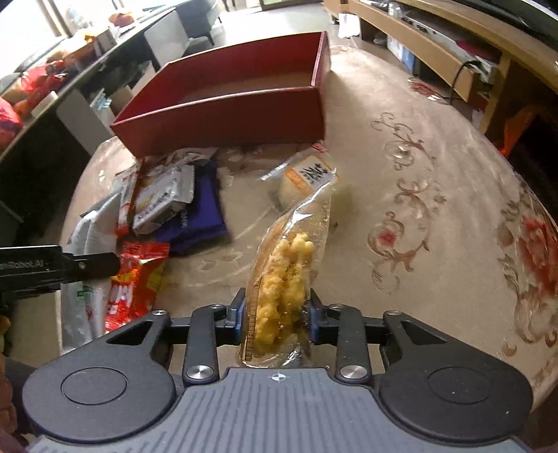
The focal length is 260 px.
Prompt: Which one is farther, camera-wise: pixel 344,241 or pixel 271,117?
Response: Seen from the camera, of pixel 344,241 and pixel 271,117 the further one is pixel 271,117.

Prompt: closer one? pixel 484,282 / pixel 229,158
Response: In the depth comparison of pixel 484,282 and pixel 229,158, the closer one is pixel 484,282.

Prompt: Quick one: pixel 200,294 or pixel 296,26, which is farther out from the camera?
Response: Of pixel 296,26 and pixel 200,294, the one with the larger depth is pixel 296,26.

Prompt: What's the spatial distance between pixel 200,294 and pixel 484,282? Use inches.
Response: Pixel 200,294 and pixel 484,282 are 9.2 inches apart.

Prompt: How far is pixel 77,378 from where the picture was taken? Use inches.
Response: In this image, the depth of pixel 77,378 is roughly 1.6 inches.

